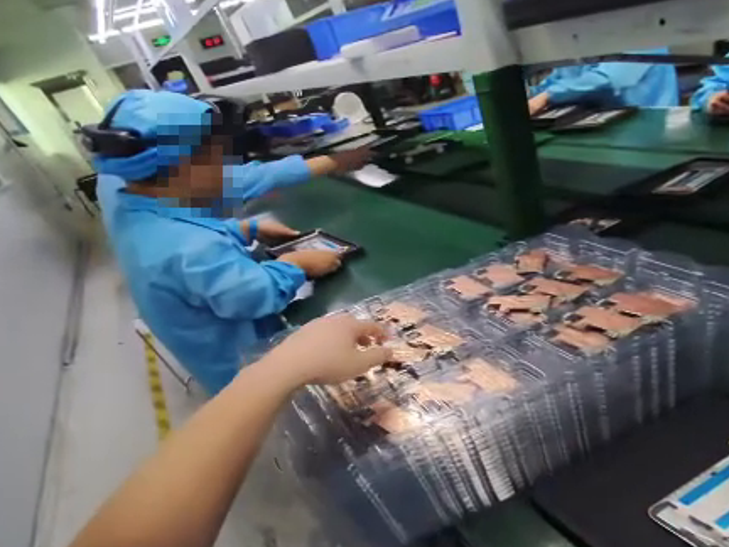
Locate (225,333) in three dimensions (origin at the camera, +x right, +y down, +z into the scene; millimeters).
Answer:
(-276, 161, 1056)

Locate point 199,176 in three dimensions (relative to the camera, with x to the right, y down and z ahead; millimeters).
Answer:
(-281, -216, 943)

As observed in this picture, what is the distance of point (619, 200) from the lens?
3.630ft

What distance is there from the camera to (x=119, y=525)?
1.039 ft

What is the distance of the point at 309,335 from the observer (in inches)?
17.89

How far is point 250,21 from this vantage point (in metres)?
3.704

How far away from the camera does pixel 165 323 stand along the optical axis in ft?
3.357

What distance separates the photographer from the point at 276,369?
0.419m

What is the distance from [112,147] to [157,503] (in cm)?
80.6

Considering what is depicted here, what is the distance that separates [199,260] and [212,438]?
609 millimetres

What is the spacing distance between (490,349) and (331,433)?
0.186m

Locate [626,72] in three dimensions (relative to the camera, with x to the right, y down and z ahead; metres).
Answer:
(0.856, -0.865, 1.851)

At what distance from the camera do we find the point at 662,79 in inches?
75.82

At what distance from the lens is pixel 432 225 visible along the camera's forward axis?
139.8 cm

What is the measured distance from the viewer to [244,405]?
38.8cm

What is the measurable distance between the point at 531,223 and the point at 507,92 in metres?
0.227
